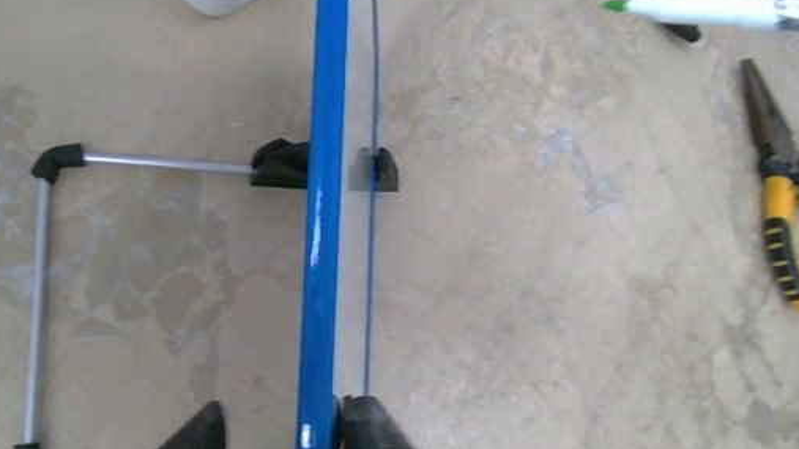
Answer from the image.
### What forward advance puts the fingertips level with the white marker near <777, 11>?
roughly 0.096 meters

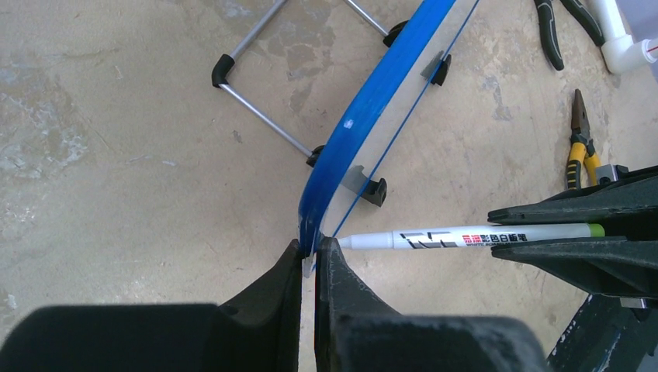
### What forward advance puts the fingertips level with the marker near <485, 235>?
roughly 0.007 meters

